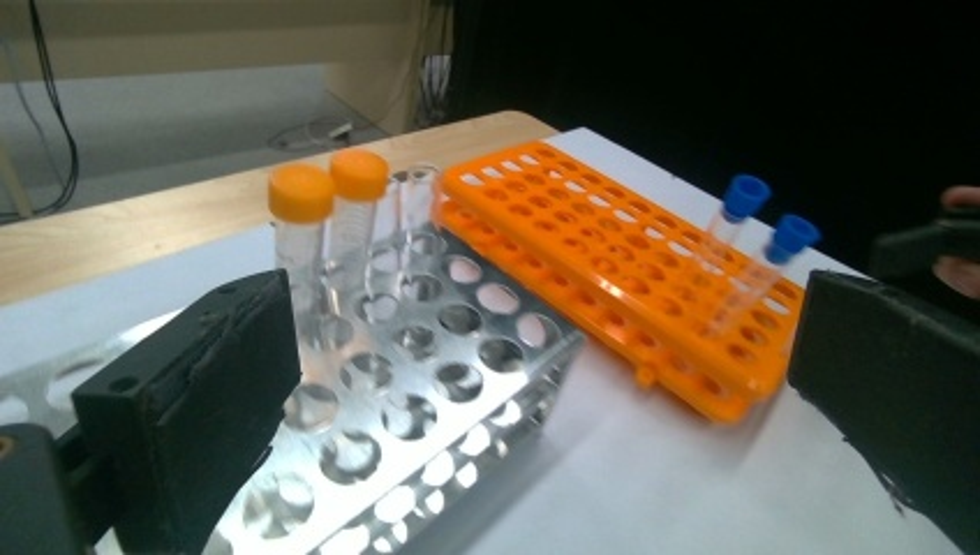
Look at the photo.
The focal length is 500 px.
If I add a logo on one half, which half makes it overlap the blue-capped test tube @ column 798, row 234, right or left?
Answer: Right
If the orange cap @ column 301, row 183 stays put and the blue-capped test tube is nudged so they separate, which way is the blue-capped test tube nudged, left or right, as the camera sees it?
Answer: Right
